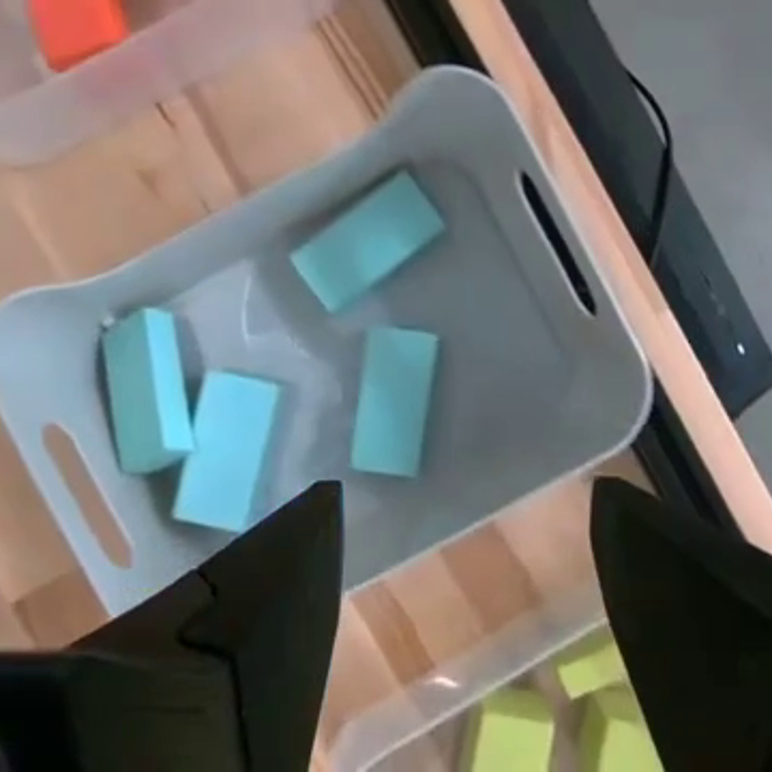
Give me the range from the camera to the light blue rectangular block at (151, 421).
Looks like 26.5 cm.
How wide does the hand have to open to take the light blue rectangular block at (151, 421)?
roughly 3.1 cm
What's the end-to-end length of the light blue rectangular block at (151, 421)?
I make the light blue rectangular block at (151, 421) about 6.4 cm.
